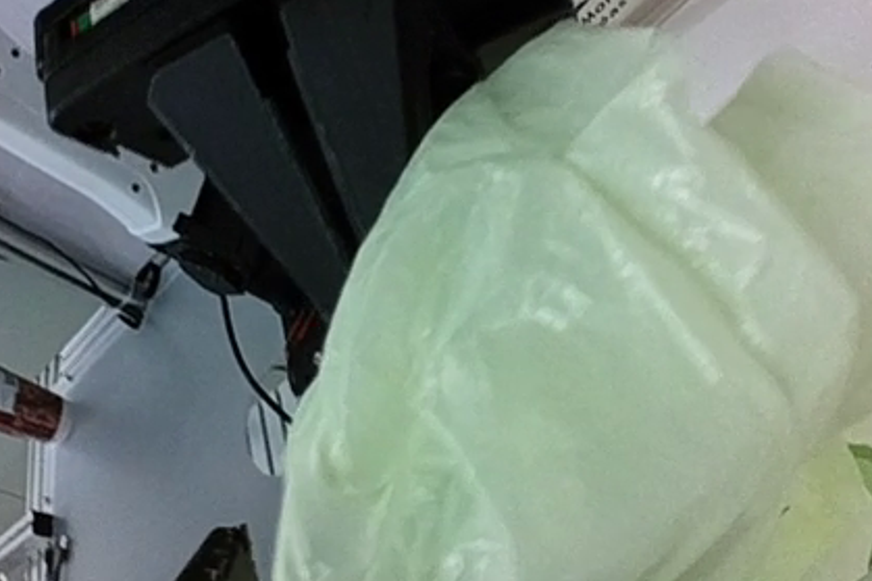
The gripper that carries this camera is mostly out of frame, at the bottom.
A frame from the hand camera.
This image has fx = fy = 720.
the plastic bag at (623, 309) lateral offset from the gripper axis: 1.0 inches to the right
